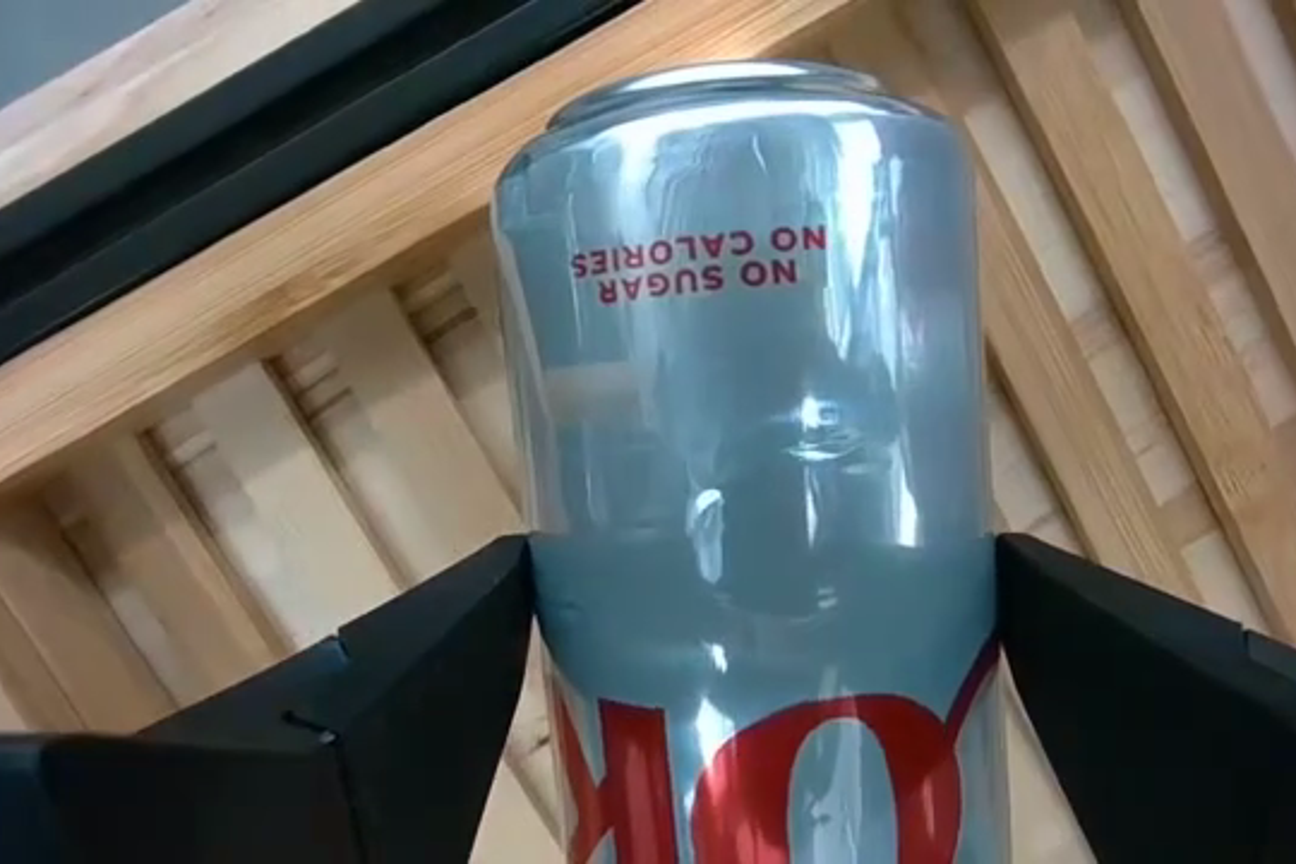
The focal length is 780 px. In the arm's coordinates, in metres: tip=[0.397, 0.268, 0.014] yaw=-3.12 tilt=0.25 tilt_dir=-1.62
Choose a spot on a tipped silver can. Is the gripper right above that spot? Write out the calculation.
Tipped silver can: pixel (752, 457)
Where the gripper would land: (770, 574)
Error right in the picture ≈ -0.005 m
Error up in the picture ≈ 0.020 m
Picture right, in the arm's axes = (cos(yaw), sin(yaw)) = (cos(-3.12), sin(-3.12)) = (-1.000, -0.022)
Picture up, in the arm's axes = (-sin(yaw), cos(yaw)) = (0.022, -1.000)
Move = error right · picture right + error up · picture up = -0.005 · (-1.000, -0.022) + 0.020 · (0.022, -1.000) = (0.005, -0.020) m
New position = tip + move = (0.397, 0.268) + (0.005, -0.020) = (0.402, 0.248) m
Distance to move = √(0.005² + (-0.020)²) = 0.021 m
Lined up (within 0.02 m)? 0.021 ≥ 0.02, so no
